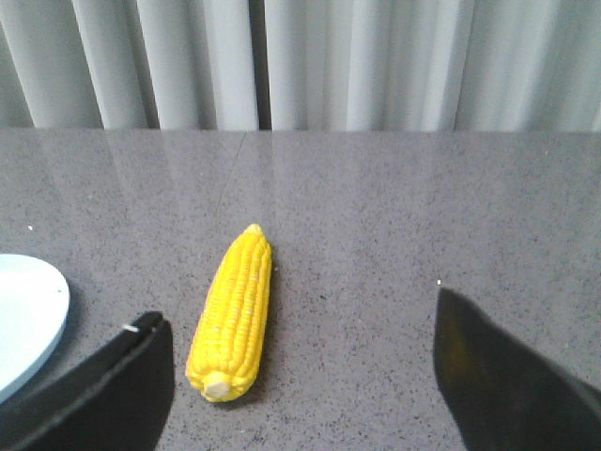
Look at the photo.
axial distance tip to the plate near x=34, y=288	26.3 centimeters
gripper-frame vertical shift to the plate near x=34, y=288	down: 13.5 centimeters
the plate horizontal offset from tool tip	left: 23.7 centimeters
